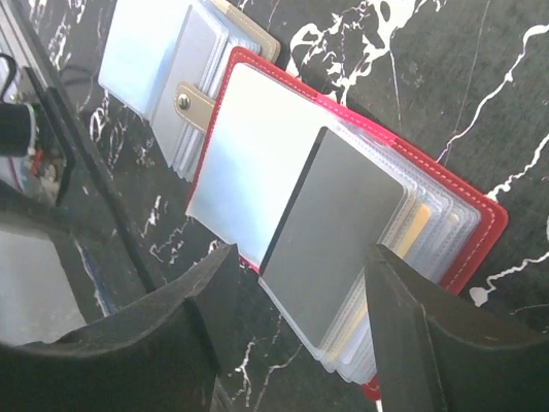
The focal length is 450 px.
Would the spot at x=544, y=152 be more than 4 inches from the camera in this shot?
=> Yes.
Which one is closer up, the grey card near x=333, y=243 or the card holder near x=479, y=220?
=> The card holder.
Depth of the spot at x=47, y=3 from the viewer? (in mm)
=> 519 millimeters.
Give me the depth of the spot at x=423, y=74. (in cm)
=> 17.9 centimeters.
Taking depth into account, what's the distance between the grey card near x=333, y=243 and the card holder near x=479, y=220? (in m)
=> 0.060 meters.
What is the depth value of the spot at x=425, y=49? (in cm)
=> 17.8 centimeters.
